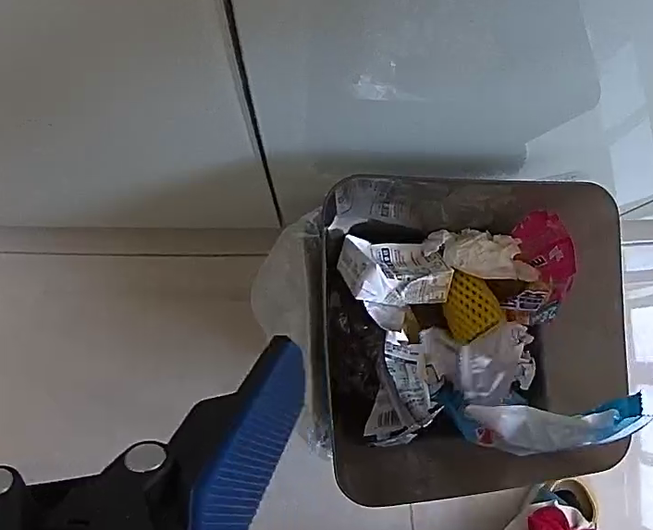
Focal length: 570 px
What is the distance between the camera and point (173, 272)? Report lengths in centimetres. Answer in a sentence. Along the camera's viewing axis, point (173, 272) is 66.3 centimetres out.
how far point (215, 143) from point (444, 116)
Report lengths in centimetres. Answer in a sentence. The Euclidean distance from point (215, 143) to point (444, 116) measures 14.7 centimetres.
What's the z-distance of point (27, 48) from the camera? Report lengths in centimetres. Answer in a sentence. From the lens, point (27, 48) is about 22.4 centimetres away.
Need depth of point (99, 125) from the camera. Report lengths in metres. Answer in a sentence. The distance between the lens and point (99, 125) is 0.319 metres.
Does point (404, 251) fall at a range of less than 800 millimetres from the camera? Yes.
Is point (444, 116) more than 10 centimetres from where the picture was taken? Yes.
